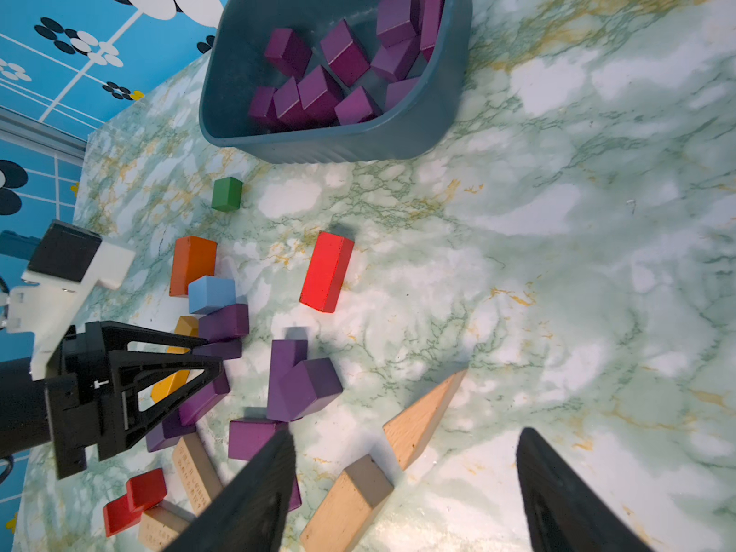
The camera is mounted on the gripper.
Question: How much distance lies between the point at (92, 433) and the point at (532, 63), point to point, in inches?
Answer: 15.0 inches

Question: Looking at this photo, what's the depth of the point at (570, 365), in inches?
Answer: 6.7 inches

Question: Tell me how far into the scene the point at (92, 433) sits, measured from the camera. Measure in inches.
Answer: 8.8 inches

